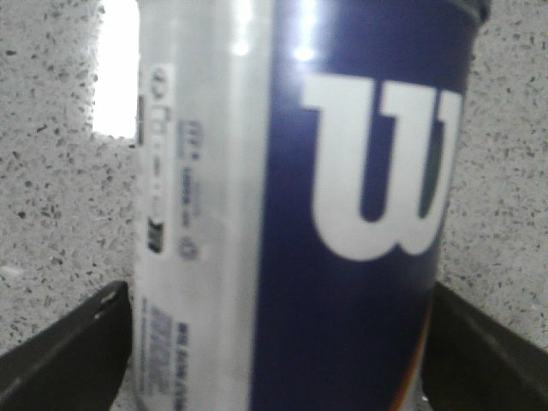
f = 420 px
<question>camera to the can distance pls
I need it in cm.</question>
<answer>6.8 centimeters</answer>
<question>What would it take, sideways and vertically, for the arm to point at the can in cm?</question>
<answer>right: 0.1 centimeters, up: 4.4 centimeters</answer>
